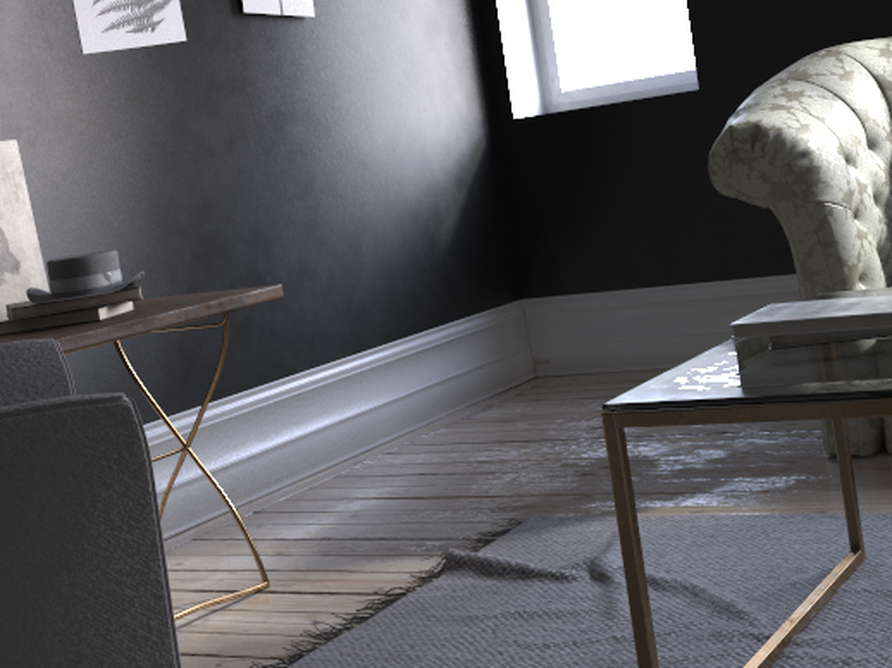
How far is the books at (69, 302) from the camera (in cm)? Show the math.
Opposite edges: (6, 308), (141, 288)
True size ≈ 30.8 cm
Size in pixels = √((141 − 6)² + (308 − 288)²) = 136 px
Focal length ≈ 1530 px
Distance from the camera = focal length × true size / size in pixels = 1530 × 30.8 / 136 = 346.5 cm
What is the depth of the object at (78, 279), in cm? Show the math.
Opposite edges: (27, 289), (142, 272)
True size ≈ 26.4 cm
Size in pixels = √((142 − 27)² + (289 − 272)²) = 116 px
Distance from the camera = focal length × true size / size in pixels = 1530 × 26.4 / 116 = 348.2 cm
